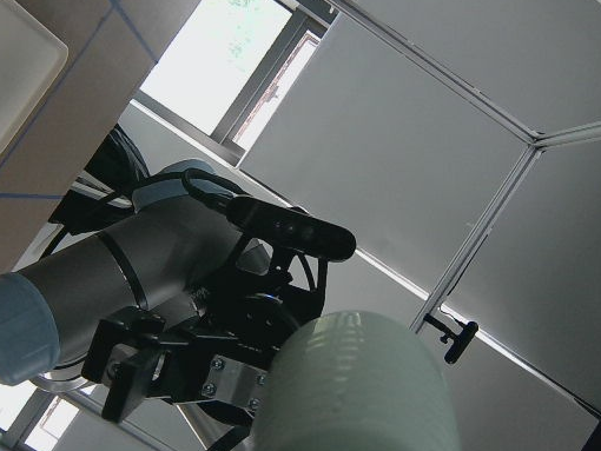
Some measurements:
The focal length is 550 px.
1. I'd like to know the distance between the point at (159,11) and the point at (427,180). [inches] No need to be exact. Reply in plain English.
That's roughly 75 inches.
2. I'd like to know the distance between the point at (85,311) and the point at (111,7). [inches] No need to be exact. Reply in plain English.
That's roughly 28 inches.
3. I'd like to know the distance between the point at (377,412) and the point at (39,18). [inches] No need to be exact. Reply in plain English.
That's roughly 32 inches.
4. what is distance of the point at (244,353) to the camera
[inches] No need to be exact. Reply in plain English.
About 11 inches.
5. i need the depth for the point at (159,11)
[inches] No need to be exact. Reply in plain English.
45 inches from the camera.
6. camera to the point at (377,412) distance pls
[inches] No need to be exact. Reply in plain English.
About 5 inches.
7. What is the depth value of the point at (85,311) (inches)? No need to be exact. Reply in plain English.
16 inches or so.
